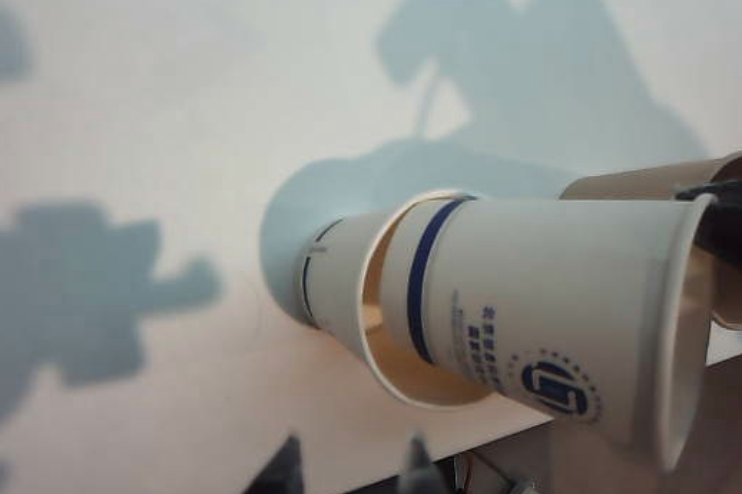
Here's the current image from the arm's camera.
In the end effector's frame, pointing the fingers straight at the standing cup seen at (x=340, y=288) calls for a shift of 1.8cm left and 5.4cm down.
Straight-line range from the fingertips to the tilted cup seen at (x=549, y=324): 7.5cm.
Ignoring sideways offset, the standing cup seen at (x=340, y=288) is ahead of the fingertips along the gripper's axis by 11.6cm.
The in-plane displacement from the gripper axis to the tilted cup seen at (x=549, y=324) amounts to 4.0cm right and 2.2cm down.
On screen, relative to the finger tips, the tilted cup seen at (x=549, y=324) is higher.
